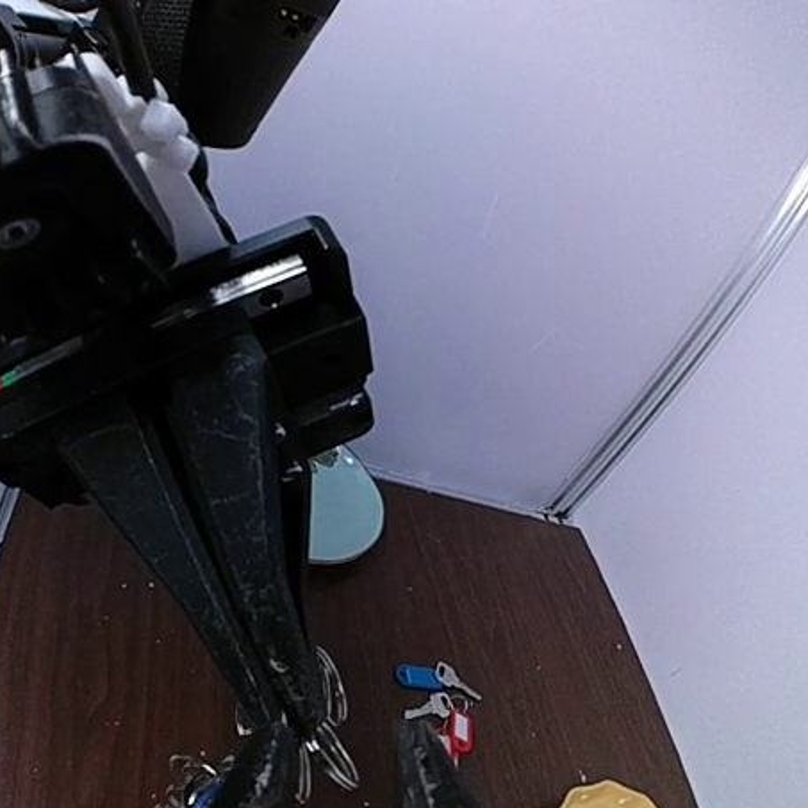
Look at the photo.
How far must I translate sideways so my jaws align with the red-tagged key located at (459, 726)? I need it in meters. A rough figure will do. right: 0.10
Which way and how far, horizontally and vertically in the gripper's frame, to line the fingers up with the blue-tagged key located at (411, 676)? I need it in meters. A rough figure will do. right: 0.06 and down: 0.30
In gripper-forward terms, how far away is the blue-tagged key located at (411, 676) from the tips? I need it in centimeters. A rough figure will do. 30
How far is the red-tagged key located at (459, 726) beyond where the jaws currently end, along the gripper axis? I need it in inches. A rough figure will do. 10
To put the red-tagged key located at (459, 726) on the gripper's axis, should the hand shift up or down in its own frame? down
